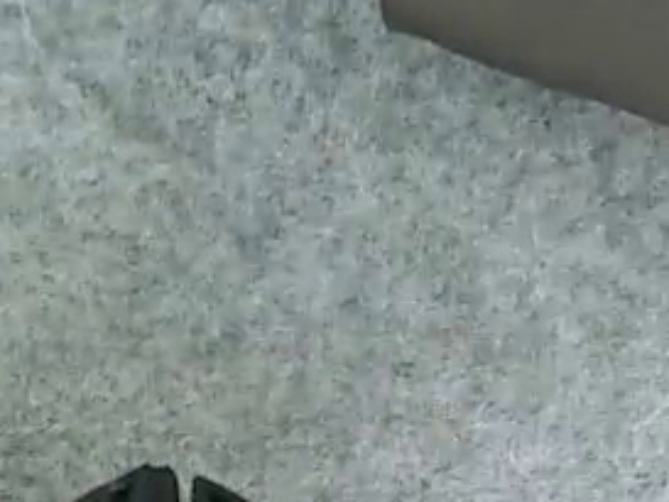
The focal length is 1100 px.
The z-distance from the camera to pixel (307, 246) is 21.2 centimeters.
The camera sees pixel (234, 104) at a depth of 20.2 centimeters.
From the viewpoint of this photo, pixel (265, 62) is 20.1 centimeters away.
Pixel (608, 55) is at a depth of 16.3 centimeters.
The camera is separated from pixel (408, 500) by 23.1 centimeters.
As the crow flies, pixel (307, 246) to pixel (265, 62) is 3.5 centimeters.
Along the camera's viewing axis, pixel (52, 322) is 21.0 centimeters out.
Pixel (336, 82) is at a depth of 20.3 centimeters.
